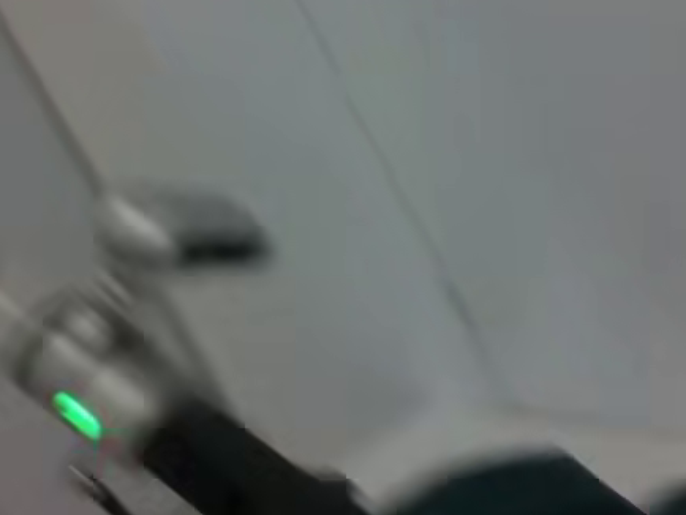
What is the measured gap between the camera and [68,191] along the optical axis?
1.506m

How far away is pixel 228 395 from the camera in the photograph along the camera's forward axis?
1524 mm

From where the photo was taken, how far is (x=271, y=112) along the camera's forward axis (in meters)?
0.938

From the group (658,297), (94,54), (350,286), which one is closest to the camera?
(658,297)

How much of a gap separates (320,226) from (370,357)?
0.164m

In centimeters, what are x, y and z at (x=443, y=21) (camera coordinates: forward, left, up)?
(66.9, -7.0, 16.5)

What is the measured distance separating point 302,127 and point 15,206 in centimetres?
75.1

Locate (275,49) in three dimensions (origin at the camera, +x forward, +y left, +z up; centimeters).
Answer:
(86.9, 6.1, 18.9)

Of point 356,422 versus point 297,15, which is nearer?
point 297,15

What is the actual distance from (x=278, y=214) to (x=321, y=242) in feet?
0.237

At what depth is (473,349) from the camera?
2.851 feet

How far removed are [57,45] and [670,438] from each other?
3.231 feet

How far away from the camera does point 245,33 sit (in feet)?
2.941

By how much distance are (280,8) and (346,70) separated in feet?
0.288

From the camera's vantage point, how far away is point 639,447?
72.5 centimetres

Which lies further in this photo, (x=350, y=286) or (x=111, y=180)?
(x=111, y=180)

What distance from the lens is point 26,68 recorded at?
149.4 cm

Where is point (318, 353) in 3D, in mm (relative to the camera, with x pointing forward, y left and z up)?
(1152, 30, -115)

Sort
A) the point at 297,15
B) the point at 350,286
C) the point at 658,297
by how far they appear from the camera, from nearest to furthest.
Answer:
the point at 658,297 → the point at 297,15 → the point at 350,286

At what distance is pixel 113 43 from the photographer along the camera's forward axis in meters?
1.171

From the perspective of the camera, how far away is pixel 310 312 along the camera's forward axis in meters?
1.107

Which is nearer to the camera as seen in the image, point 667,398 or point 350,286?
point 667,398

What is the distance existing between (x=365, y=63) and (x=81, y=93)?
0.702 m
